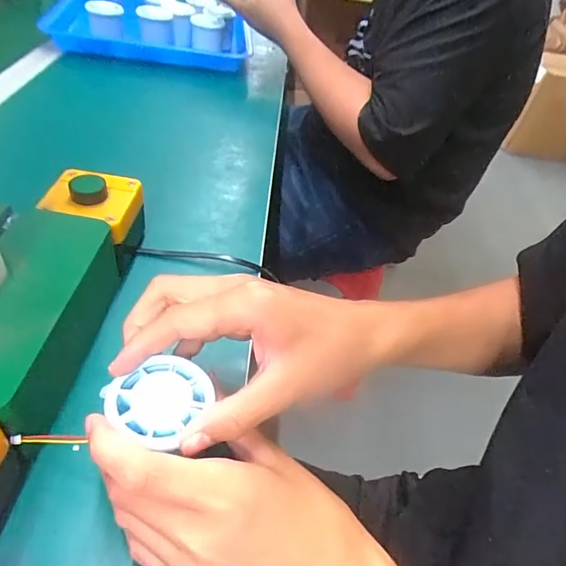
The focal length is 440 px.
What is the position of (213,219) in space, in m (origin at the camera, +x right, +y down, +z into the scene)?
(-0.071, -0.064, 0.449)

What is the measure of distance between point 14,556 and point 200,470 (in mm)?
116

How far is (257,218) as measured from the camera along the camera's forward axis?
1.491 ft

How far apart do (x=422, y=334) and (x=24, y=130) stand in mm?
600

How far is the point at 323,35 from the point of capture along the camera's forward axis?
4.409 feet

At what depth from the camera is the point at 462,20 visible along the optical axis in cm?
51.2

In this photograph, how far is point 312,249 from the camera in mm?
772

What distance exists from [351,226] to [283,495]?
0.569 metres

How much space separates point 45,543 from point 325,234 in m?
0.591

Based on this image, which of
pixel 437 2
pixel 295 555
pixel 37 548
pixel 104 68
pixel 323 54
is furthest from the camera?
pixel 104 68

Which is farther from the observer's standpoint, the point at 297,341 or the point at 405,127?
the point at 405,127

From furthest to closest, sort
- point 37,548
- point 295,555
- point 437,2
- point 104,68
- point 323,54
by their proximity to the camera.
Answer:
1. point 104,68
2. point 323,54
3. point 437,2
4. point 37,548
5. point 295,555

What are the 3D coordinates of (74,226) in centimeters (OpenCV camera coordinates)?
(-15.5, -4.2, 32.6)

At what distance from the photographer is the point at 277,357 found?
0.773ft

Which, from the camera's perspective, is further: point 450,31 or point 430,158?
point 430,158

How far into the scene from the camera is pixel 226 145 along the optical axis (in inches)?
21.98

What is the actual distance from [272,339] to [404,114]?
1.434 ft

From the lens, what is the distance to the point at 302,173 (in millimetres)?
775

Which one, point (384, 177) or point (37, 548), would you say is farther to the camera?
point (384, 177)

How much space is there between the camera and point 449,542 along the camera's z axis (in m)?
0.360

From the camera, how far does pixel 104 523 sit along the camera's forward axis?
246 millimetres

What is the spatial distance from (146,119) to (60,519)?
1.837 feet

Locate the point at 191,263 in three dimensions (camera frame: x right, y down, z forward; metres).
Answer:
(-0.084, -0.018, 0.403)
